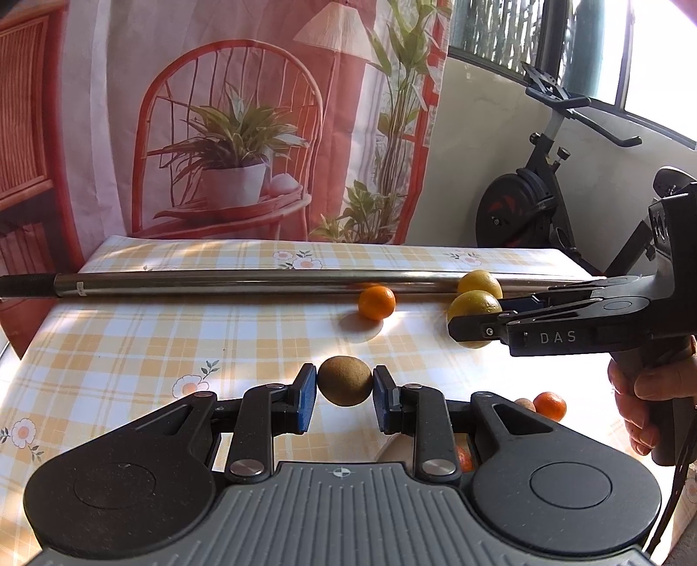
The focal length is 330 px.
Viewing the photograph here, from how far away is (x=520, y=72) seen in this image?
1252 mm

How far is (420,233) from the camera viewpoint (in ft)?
5.06

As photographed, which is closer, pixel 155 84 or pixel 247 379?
pixel 247 379

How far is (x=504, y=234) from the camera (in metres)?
1.27

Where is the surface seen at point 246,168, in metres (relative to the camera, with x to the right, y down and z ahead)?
(-0.187, -0.246, 0.581)

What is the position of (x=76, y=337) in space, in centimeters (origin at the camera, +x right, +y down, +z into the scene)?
(-27.0, 4.3, 24.7)

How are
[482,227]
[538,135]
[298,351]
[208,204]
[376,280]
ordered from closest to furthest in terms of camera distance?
[298,351] → [376,280] → [208,204] → [538,135] → [482,227]

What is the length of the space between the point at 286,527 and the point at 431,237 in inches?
63.90

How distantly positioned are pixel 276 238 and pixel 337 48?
46.2 centimetres

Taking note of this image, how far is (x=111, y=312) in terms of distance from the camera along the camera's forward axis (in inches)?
11.26

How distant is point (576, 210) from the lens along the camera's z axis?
1104 millimetres

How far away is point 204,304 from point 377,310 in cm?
18.1

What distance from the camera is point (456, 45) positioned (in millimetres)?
1158

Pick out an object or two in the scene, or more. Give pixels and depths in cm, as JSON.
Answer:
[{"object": "checked tablecloth", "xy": [131, 348], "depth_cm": 25.4}, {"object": "brown kiwi", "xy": [345, 381], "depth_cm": 14.2}]

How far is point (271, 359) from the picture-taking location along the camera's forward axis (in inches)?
10.94

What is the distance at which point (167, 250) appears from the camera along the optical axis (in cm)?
40.9

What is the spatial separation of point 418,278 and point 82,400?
0.37 meters
